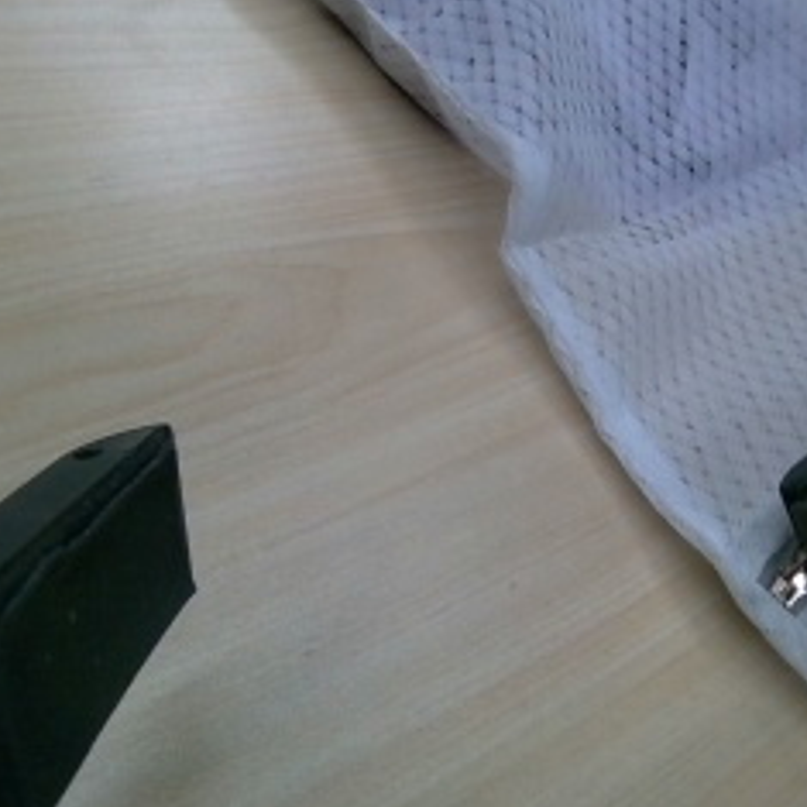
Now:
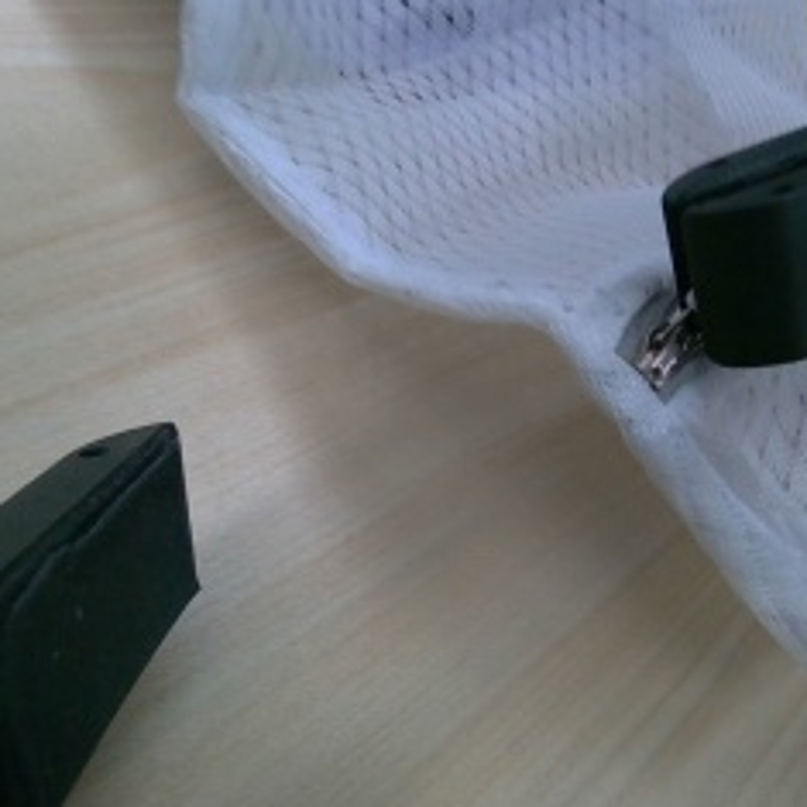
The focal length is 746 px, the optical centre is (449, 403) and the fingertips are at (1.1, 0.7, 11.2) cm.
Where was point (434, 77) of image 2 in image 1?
[680, 216]
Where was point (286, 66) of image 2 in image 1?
[573, 218]
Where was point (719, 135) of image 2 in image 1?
out of view
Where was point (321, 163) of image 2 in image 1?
[588, 294]
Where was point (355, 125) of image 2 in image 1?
[617, 261]
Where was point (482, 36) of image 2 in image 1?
[717, 180]
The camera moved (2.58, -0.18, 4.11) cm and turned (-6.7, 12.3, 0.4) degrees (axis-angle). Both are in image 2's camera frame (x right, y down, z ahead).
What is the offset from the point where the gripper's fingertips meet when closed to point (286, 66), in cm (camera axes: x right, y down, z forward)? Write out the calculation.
Match in image 1: (573, 218)
Lens distortion: small
Without the rotation = (573, 218) rotated by (6.7, -12.3, -0.4) degrees = (411, 125)
Shift in x = 411 − 286 = 125 px
Pixels from centre = 411 − 449 = -38 px
Depth = (focal length × move right − pixels from centre × move ahead) ÷ shift = (746 × 2.58 − (-38) × 4.11) ÷ 125 = (1924.68 − (-156.18)) ÷ 125 = 2080.86 ÷ 125 = 16.6 cm
Right of the camera = (x − centre x) × depth ÷ focal length = (286 − 449) × 16.6 ÷ 746 = -3.6 cm
Down from the camera = (y − centre y) × depth ÷ focal length = (66 − 403) × 16.6 ÷ 746 = -7.5 cm
From the fingertips = (right, down, depth) − fingertips = (-3.6, -7.5, 16.6) − (1.1, 0.7, 11.2) = (-4.7, -8.2, 5.4) cm
Between the fingers? no
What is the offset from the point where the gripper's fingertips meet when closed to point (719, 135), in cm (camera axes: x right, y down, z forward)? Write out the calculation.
Match in image 1: out of view, so can't triangulate
Depth by eye ≈ 22.5 cm
Right of the camera = (x − centre x) × depth ÷ focal length = (719 − 449) × 22.5 ÷ 746 = 8.1 cm
Down from the camera = (y − centre y) × depth ÷ focal length = (135 − 403) × 22.5 ÷ 746 = -8.1 cm
From the fingertips = (right, down, depth) − fingertips = (8.1, -8.1, 22.5) − (1.1, 0.7, 11.2) = (7.0, -8.8, 11.3) cm
Between the fingers? no
